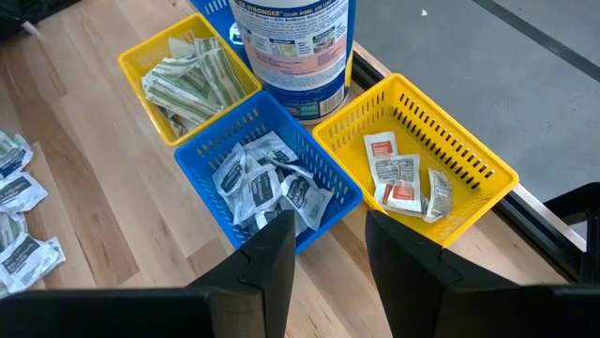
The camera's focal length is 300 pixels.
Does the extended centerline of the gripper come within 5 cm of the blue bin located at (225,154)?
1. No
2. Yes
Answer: 1
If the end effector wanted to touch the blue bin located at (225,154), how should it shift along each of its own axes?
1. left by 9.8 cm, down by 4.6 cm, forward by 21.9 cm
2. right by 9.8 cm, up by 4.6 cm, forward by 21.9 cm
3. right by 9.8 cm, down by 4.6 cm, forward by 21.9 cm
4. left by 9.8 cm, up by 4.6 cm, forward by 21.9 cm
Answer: 1
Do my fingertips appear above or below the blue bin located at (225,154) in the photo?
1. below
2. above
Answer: 1
